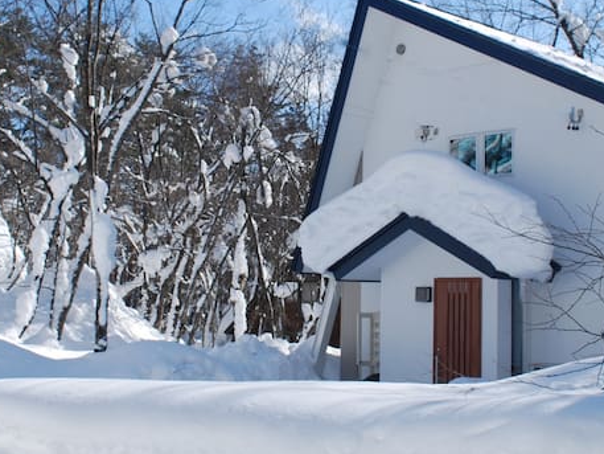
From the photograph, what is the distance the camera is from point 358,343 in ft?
58.7

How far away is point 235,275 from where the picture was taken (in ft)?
81.4

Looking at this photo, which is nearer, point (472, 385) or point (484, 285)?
point (472, 385)

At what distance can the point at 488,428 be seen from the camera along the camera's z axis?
4.45 meters

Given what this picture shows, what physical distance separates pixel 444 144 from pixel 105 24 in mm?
8588

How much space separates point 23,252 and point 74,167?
1273 centimetres

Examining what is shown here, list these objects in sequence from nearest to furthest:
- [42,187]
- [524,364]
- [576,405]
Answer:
1. [576,405]
2. [524,364]
3. [42,187]

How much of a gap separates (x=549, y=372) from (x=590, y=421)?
2.79 meters

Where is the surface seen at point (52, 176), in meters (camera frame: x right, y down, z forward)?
(-4.85, -0.98, 18.48)

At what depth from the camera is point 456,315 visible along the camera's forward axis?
48.2 ft

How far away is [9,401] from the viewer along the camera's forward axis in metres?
6.68

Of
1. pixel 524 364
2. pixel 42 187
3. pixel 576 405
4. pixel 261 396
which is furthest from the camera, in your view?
pixel 42 187

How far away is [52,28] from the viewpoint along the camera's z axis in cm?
2109

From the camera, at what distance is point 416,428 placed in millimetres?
4683

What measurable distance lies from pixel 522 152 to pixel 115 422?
33.6 ft

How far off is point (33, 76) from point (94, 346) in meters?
8.37

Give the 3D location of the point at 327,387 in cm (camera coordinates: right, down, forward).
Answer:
(16, 100, 601)

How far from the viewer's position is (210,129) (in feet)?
88.9

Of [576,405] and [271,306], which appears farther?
[271,306]

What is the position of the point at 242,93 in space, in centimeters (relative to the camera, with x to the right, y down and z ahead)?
(-171, -385, 2714)

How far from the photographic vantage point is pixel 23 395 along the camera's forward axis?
6.74 m

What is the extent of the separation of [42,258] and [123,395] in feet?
41.1
